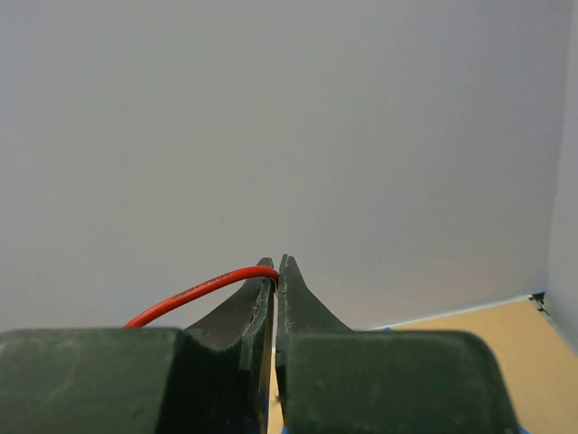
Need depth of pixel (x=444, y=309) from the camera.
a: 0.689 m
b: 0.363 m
a: 0.689 m
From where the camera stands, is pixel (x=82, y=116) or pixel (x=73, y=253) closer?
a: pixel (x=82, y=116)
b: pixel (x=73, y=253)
a: pixel (x=82, y=116)
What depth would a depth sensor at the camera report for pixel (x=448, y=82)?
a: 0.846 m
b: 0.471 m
b: 0.471 m
